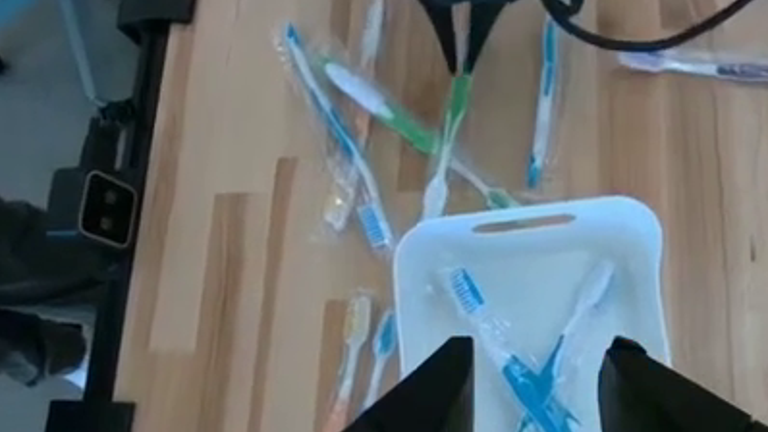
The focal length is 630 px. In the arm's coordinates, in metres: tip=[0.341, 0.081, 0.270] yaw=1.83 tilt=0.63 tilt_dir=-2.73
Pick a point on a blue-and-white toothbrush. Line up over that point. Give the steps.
Blue-and-white toothbrush: at (552, 419)
Where the gripper would land: (547, 407)
Error right in the picture ≈ 0.003 m
Error up in the picture ≈ -0.007 m
Picture right, in the arm's axes = (cos(yaw), sin(yaw)) = (cos(1.83), sin(1.83)) = (-0.256, 0.967)
Picture up, in the arm's axes = (-sin(yaw), cos(yaw)) = (-0.967, -0.256)
Move = error right * picture right + error up * picture up = 0.003 * (-0.256, 0.967) + (-0.007) * (-0.967, -0.256) = (0.006, 0.005) m
Goal = tip + move = (0.341, 0.081) + (0.006, 0.005) = (0.347, 0.086) m
Length of the move = sqrt(0.006^2 + 0.005^2) = 0.008 m
Lined up before the move (within 0.02 m)? 0.008 < 0.02, so yes
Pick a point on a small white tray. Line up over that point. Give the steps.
Small white tray: at (527, 247)
Where the gripper would land: (547, 407)
Error right in the picture ≈ -0.009 m
Error up in the picture ≈ 0.091 m
Picture right, in the arm's axes = (cos(yaw), sin(yaw)) = (cos(1.83), sin(1.83)) = (-0.256, 0.967)
Picture up, in the arm's axes = (-sin(yaw), cos(yaw)) = (-0.967, -0.256)
Move = error right * picture right + error up * picture up = -0.009 * (-0.256, 0.967) + 0.091 * (-0.967, -0.256) = (-0.086, -0.032) m
Goal = tip + move = (0.341, 0.081) + (-0.086, -0.032) = (0.255, 0.049) m
Length of the move = sqrt((-0.086)^2 + (-0.032)^2) = 0.092 m
Lined up before the move (within 0.02 m)? 0.092 >= 0.02, so no
